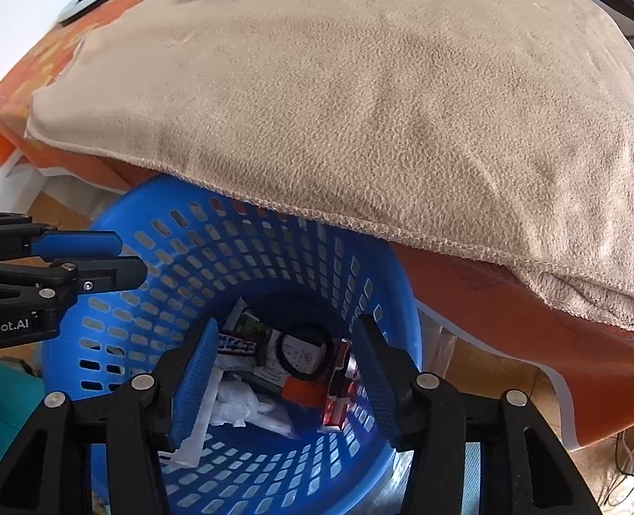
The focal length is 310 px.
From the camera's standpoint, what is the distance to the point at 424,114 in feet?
0.422

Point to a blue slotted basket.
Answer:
(128,325)

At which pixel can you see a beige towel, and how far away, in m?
(369, 95), 0.137 m

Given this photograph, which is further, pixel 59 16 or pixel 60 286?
pixel 59 16

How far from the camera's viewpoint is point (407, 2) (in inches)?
6.78

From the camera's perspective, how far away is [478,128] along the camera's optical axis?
12.4cm

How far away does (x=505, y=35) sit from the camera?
154 millimetres

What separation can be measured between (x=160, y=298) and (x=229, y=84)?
22.3 cm

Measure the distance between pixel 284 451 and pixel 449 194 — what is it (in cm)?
30.0

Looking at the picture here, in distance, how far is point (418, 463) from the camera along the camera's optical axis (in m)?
0.054

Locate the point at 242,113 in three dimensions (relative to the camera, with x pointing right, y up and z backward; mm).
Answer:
(-35, 70, -139)

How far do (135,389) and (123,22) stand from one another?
362 mm

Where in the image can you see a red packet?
[337, 391]

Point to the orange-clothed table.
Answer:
(521,304)

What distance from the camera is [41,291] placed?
8.2 centimetres

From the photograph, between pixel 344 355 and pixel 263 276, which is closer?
pixel 344 355

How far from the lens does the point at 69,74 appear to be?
0.195m

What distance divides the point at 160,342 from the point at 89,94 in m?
0.256

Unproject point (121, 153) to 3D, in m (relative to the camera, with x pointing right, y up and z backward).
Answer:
(-0.112, 0.059, -0.148)

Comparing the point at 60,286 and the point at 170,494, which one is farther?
the point at 170,494

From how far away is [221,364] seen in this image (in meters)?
0.331
